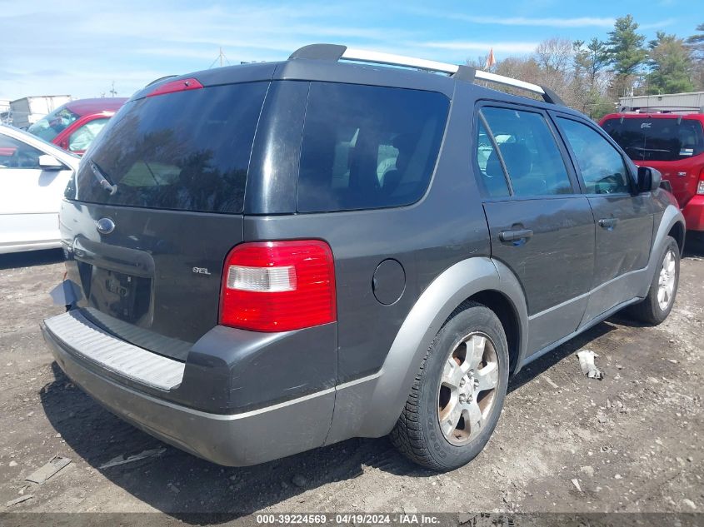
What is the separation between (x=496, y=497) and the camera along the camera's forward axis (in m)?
2.54

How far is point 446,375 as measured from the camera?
2.58 metres

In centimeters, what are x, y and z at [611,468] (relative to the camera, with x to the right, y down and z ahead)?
(131, 104, 278)

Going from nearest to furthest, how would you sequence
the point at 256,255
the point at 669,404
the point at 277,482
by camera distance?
1. the point at 256,255
2. the point at 277,482
3. the point at 669,404

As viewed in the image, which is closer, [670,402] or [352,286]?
[352,286]

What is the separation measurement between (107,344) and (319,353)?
1.03 m

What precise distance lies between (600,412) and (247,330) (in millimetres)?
2425

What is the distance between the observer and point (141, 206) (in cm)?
231

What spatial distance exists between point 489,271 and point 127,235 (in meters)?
1.65

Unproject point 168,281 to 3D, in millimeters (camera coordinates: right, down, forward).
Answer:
(-719, 72, 2154)

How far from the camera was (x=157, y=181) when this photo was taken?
230cm

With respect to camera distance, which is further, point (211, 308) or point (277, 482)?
point (277, 482)

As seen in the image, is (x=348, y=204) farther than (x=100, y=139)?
No

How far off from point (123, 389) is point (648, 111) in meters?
8.76

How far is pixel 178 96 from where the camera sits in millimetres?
2498

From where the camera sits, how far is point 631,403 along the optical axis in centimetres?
346

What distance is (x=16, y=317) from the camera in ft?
15.8

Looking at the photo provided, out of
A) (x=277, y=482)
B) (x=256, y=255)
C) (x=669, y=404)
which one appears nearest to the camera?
(x=256, y=255)

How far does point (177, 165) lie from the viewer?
2.27m

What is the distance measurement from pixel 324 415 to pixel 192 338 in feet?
1.94

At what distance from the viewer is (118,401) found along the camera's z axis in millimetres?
2227

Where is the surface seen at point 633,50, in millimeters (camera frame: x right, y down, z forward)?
(23995, -18174, 46812)

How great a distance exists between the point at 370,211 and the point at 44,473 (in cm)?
203
